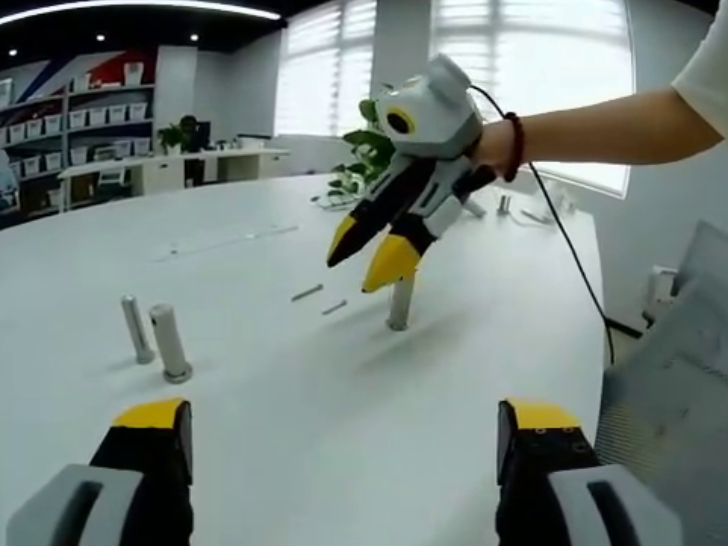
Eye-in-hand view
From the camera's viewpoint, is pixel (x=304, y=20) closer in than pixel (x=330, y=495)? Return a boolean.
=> false
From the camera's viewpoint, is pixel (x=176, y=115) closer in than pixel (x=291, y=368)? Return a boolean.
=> false
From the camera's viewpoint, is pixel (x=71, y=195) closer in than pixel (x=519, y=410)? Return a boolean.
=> false
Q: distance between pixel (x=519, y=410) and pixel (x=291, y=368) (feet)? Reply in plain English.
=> I get 0.7 ft.
